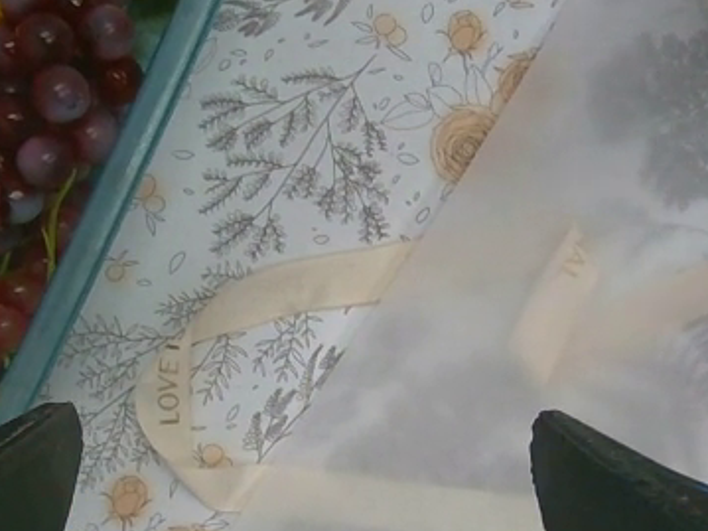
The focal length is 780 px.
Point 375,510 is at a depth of 36 centimeters.
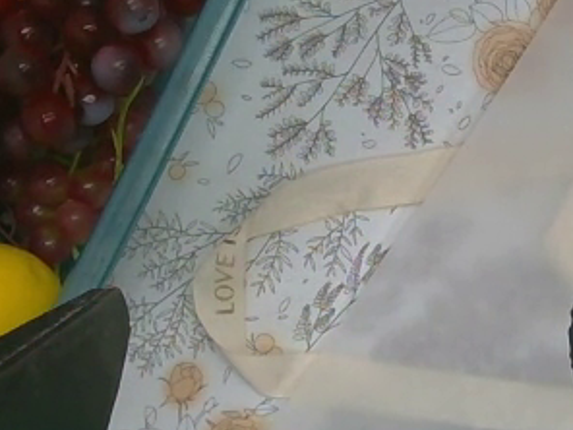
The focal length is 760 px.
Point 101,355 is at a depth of 14 centimeters.
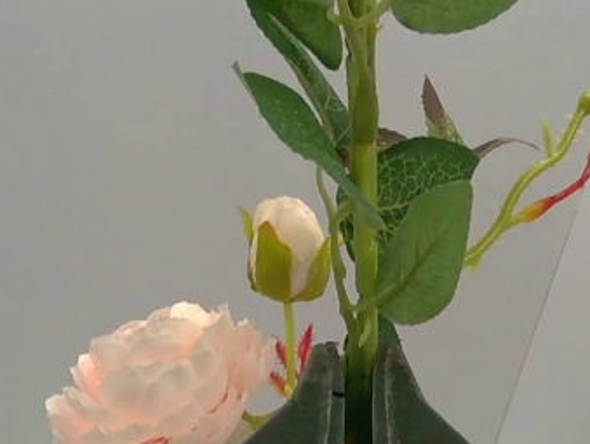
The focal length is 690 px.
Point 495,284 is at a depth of 59 centimeters.
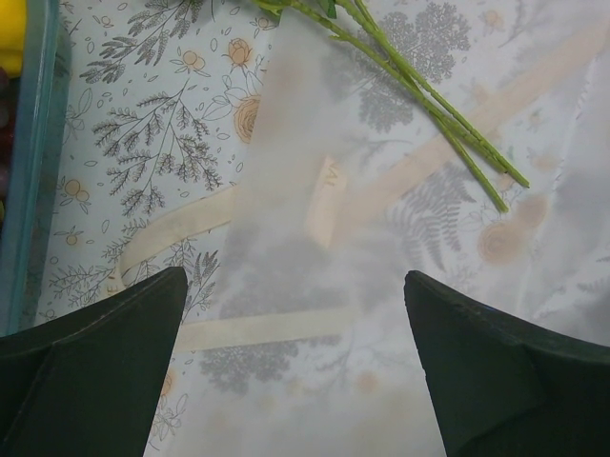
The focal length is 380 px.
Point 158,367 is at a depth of 12 centimeters.
